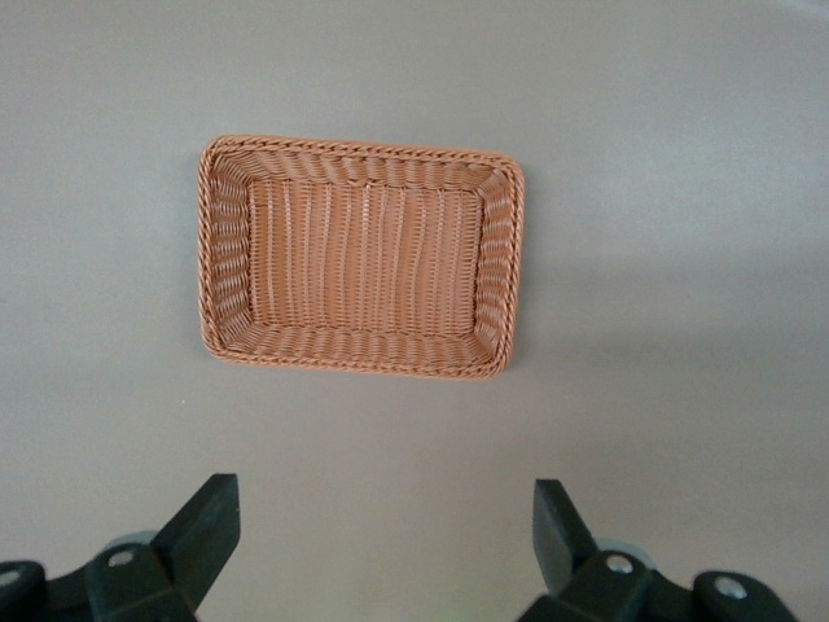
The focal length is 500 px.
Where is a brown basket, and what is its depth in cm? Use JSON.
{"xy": [352, 255], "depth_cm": 59.5}
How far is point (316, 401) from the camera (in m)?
0.63
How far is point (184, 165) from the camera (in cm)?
58.2
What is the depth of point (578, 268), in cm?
60.3
